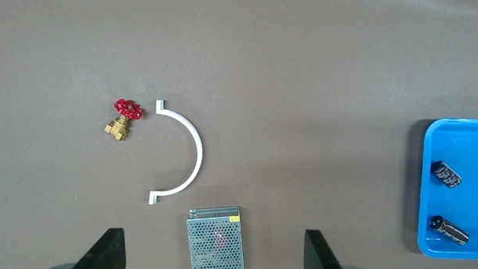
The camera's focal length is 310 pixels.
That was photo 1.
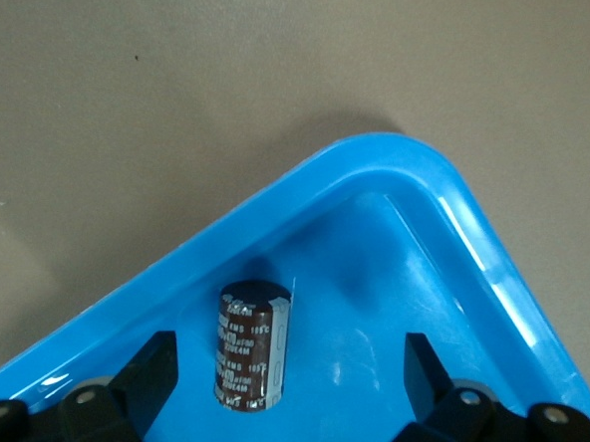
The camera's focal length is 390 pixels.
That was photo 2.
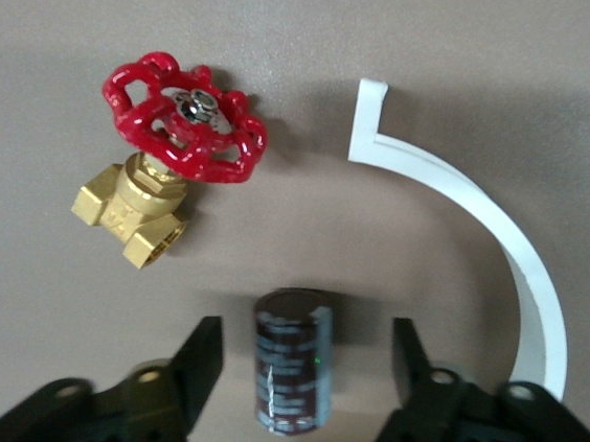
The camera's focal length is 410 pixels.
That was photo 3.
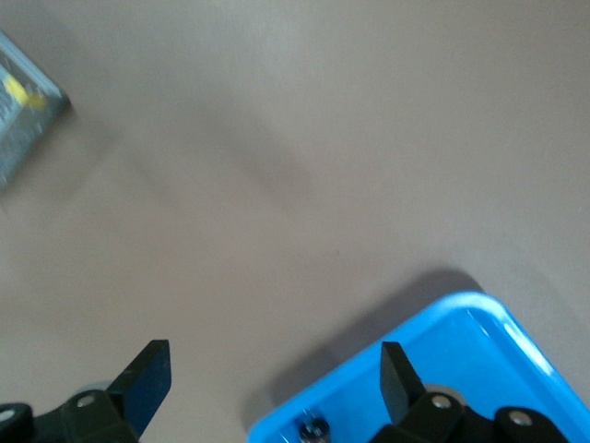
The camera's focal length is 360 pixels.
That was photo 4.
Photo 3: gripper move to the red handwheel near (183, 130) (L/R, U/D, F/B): 31 mm to the left, 85 mm up, 44 mm back
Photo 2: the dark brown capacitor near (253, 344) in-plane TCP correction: 13 mm to the left, 11 mm up
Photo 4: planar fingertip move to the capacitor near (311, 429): 23 mm to the right, 139 mm down
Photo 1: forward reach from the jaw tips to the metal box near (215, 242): 390 mm
